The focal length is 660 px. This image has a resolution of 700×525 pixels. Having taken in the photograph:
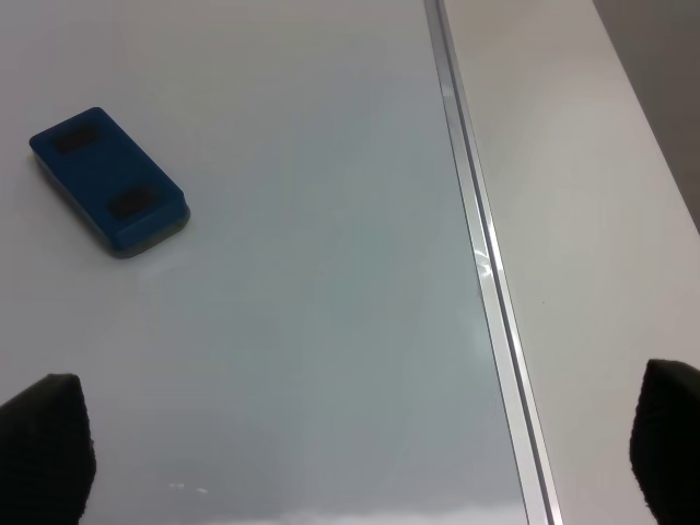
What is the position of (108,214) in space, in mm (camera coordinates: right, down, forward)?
(-149, -30, 411)

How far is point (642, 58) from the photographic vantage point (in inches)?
31.18

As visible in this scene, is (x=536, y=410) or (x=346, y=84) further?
(x=346, y=84)

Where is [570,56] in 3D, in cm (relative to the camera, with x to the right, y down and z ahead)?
(18.7, -17.7, 57.6)

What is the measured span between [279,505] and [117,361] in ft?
0.410

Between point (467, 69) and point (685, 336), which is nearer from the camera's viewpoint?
point (685, 336)

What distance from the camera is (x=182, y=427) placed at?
14.14 inches

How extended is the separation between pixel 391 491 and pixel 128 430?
142 mm

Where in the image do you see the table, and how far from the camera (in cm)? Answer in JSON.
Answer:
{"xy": [591, 219], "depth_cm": 46.5}

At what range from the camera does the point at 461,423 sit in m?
0.369

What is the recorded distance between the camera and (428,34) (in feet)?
1.918

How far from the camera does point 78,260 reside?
1.384 feet

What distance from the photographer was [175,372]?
0.378 m

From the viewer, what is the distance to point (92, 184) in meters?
0.424

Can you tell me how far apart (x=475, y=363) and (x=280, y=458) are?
0.411 feet

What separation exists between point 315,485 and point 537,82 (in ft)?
1.229

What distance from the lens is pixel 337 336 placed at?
1.307ft

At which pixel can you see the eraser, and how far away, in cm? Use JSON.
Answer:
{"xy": [107, 181], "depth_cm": 42.6}
